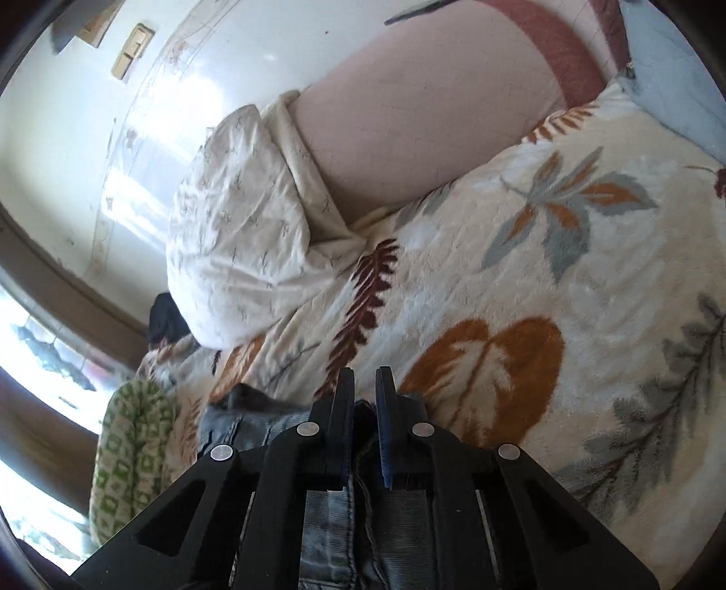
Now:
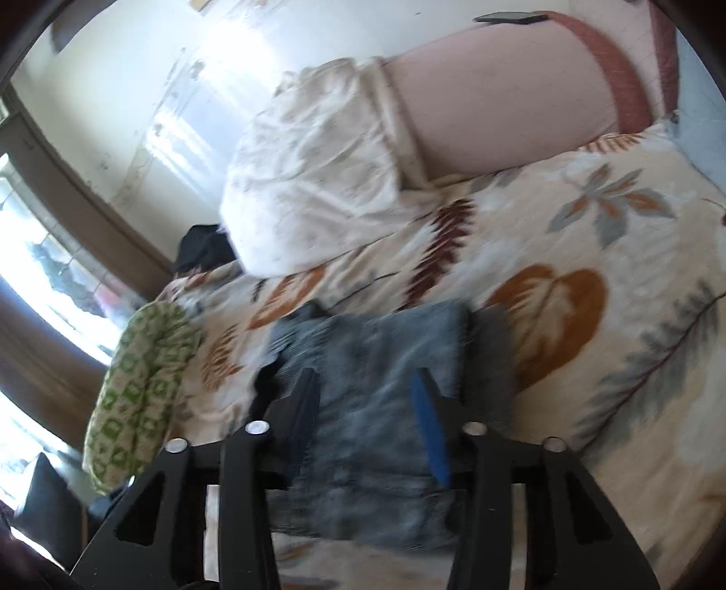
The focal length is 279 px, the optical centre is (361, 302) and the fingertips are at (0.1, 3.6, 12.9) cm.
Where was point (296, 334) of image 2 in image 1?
[213, 433]
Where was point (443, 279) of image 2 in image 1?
[359, 352]
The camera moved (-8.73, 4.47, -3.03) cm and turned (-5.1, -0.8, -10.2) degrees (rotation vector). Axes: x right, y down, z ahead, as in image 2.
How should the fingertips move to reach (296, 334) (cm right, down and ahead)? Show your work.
Same point in image 1: (213, 433)
Lens distortion: too large to triangulate
Estimated depth ≈ 25.4 cm
Right of the camera = (x − centre x) × depth / focal length = (296 − 361) × 25.4 / 279 = -5.9 cm
Down from the camera = (y − centre y) × depth / focal length = (334 − 302) × 25.4 / 279 = 2.9 cm
From the fingertips = (right, down, depth) − fingertips = (-5.9, 2.9, 25.4) − (0.1, 3.6, 12.9) = (-6.0, -0.7, 12.5) cm
Between the fingers? no
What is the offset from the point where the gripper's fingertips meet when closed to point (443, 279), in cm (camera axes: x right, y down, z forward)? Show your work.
Same point in image 1: (359, 352)
Lens distortion: small
Corrected for the turn = (359, 352) rotated by (5.1, 0.8, 10.2) degrees = (356, 326)
Shift in x = 356 − 443 = -87 px
Pixels from centre = 356 − 361 = -5 px
Depth = (focal length × move right − pixels from centre × move ahead) / shift = (279 × (-8.73) − (-5) × (-3.03)) / (-87) = (-2435.67 − 15.15) / (-87) = -2450.82 / (-87) = 28.2 cm
Right of the camera ≈ 8.6 cm
Down from the camera ≈ -2.4 cm
From the fingertips = (right, down, depth) − fingertips = (8.6, -2.4, 28.2) − (0.1, 3.6, 12.9) = (8.5, -6.0, 15.3) cm
Between the fingers? no
